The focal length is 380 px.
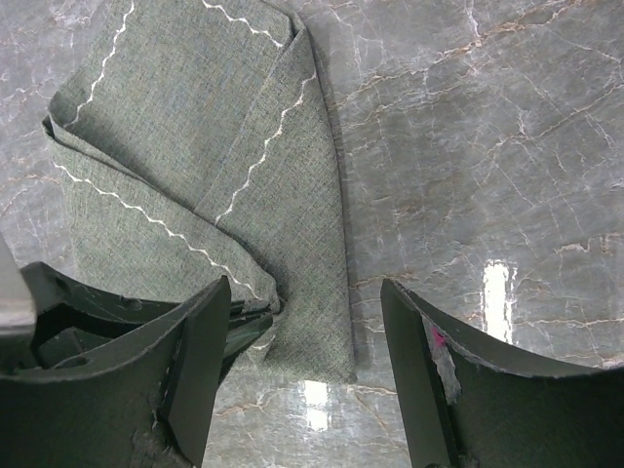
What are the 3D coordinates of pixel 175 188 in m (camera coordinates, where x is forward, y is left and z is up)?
(0.294, 0.105, 0.036)

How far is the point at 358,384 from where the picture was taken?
245 mm

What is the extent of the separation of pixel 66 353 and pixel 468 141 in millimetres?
217

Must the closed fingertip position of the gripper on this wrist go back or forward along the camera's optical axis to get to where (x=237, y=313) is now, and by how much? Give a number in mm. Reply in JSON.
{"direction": "forward", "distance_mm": 44}

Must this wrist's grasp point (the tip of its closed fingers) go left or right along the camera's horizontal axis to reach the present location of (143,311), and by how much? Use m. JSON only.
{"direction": "left", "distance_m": 0.066}

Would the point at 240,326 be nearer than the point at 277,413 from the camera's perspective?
Yes

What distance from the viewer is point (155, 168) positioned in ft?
0.981

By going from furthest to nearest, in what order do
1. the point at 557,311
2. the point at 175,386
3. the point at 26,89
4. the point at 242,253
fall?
the point at 26,89 → the point at 242,253 → the point at 557,311 → the point at 175,386

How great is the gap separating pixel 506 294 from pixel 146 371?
0.202 meters

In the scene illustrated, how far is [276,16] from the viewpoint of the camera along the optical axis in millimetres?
262

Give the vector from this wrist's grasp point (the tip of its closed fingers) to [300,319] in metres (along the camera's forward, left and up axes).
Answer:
(0.093, 0.004, -0.033)

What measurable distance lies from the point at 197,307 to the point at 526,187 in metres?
0.189

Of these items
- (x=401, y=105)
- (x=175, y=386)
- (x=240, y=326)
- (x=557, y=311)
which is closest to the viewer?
(x=175, y=386)

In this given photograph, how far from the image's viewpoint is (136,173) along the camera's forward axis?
305mm

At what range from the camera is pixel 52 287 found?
0.116m

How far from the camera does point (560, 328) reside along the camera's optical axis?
0.206 meters

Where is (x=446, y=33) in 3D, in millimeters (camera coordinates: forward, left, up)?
(225, -81, 120)

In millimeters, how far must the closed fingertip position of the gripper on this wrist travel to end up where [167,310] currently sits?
65

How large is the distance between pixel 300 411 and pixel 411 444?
16.4 centimetres

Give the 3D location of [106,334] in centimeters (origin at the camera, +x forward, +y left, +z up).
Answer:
(13.2, 7.1, -3.5)

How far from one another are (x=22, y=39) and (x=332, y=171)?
13.13 inches

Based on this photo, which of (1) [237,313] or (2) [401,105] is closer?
(1) [237,313]

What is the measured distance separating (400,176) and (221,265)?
137mm

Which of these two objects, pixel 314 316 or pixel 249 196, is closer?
pixel 314 316

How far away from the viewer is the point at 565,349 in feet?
0.673

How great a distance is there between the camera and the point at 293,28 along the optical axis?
259mm

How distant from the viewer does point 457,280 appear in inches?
8.83
